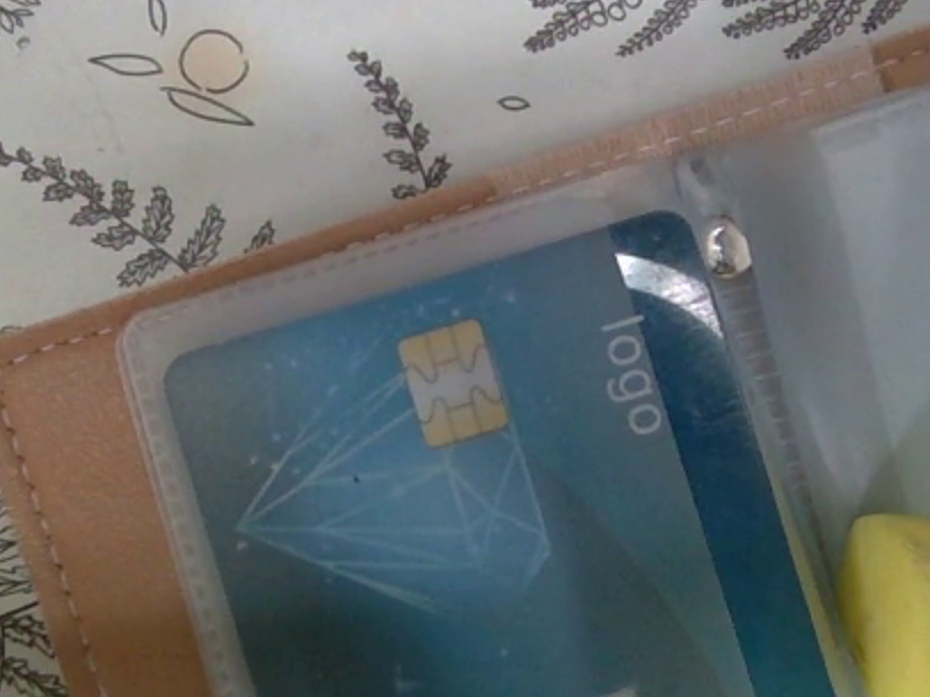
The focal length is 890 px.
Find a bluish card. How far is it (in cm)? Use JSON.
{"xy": [485, 490], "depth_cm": 8.8}
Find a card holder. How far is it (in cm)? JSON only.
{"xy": [225, 643], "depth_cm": 9.1}
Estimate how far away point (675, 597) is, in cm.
8.8
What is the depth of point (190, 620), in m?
0.093
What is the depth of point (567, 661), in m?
0.087
